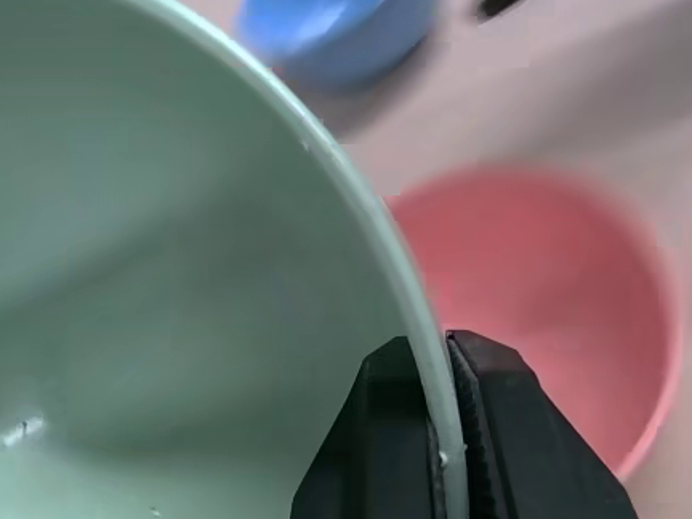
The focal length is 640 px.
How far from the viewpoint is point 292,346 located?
0.105 m

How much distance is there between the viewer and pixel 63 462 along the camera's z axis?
132 millimetres

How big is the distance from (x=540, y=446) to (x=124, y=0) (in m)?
0.065

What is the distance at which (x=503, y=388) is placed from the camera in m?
0.069

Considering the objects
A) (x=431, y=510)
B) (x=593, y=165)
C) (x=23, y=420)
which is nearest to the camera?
(x=431, y=510)

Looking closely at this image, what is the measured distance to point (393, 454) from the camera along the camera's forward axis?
2.45 inches

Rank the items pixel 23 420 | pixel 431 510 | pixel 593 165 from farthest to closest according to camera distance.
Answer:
pixel 593 165 > pixel 23 420 > pixel 431 510

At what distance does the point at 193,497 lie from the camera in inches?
4.80

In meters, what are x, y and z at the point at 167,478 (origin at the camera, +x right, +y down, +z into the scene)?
(-0.036, 0.044, 0.125)

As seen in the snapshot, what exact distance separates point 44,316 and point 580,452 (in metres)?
0.107

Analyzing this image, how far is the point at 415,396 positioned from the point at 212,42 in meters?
0.043

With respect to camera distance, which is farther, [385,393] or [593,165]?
[593,165]

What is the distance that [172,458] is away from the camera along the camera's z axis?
12.5cm

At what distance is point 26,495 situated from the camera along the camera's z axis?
0.131 m

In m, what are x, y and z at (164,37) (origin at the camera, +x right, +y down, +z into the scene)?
(-0.020, -0.024, 0.070)

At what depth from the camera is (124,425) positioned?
12.9 centimetres

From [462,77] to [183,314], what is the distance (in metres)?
0.281

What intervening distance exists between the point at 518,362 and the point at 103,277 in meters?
0.081

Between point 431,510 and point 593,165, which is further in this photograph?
point 593,165

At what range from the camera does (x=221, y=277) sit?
108 millimetres

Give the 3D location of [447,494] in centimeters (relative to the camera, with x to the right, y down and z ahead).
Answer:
(1.1, 2.5, 6.4)

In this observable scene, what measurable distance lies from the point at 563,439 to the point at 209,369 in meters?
0.072
